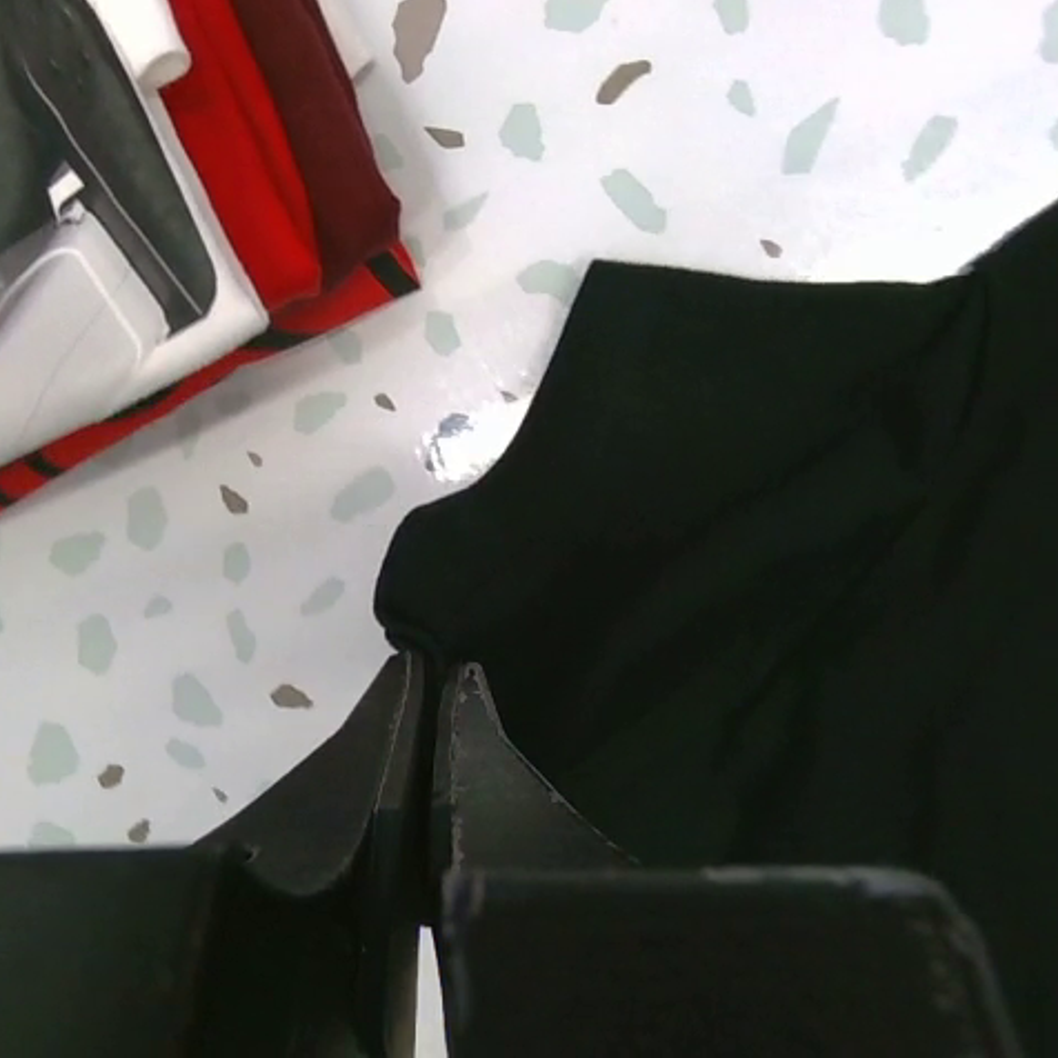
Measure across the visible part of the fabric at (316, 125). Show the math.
Physical size ≈ 1.7 cm
Edges: (287, 135), (358, 112)
Size in the image = √((358 - 287)² + (135 - 112)²) = 75 px
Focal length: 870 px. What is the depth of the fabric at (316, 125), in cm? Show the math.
Distance from the camera = focal length × physical size / size in the image = 870 × 1.7 / 75 = 19.7 cm
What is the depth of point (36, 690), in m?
0.28
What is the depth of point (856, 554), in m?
0.21
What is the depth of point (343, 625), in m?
0.25
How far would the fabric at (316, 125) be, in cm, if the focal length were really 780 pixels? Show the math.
Distance from the camera = focal length × physical size / size in the image = 780 × 1.7 / 75 = 17.7 cm
